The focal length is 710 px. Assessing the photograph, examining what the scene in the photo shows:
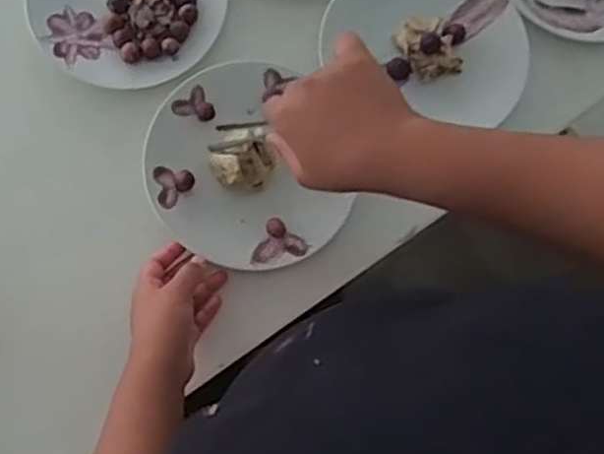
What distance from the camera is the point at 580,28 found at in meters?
0.762

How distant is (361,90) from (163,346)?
0.249 meters

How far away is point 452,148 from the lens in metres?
0.459

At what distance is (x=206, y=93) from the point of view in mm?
701

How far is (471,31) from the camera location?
75.8 centimetres

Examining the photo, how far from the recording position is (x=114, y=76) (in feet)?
2.305

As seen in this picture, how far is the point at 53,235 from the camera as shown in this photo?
2.601 ft

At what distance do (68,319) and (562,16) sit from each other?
0.628 meters

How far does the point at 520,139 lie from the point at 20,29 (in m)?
0.564

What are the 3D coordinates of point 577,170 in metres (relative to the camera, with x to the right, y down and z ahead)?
(0.156, -0.034, 0.432)

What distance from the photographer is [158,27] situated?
69.7 centimetres

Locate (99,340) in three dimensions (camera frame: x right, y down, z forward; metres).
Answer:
(-0.235, 0.130, 0.806)

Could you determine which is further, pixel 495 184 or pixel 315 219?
pixel 315 219

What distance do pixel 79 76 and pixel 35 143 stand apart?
130 mm

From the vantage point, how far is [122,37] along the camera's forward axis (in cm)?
70.2

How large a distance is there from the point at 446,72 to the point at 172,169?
0.295 meters

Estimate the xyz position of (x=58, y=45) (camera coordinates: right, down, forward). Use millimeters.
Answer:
(-249, -186, 690)

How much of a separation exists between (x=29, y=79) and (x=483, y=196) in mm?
542

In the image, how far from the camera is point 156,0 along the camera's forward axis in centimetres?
70.5
